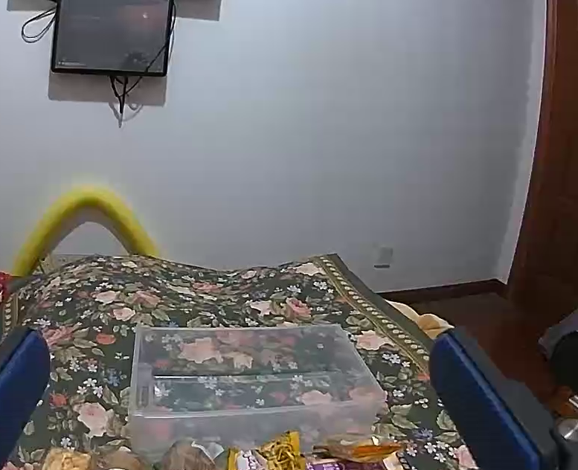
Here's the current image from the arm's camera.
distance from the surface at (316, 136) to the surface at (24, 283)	4.0 feet.
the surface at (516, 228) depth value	7.5 feet.
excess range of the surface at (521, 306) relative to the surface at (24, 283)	4.5 feet.
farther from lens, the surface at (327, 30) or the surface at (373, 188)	The surface at (373, 188).
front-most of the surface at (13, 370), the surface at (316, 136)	The surface at (13, 370).
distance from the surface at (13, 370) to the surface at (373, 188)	6.3 feet.
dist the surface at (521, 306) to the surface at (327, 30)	5.7 feet.
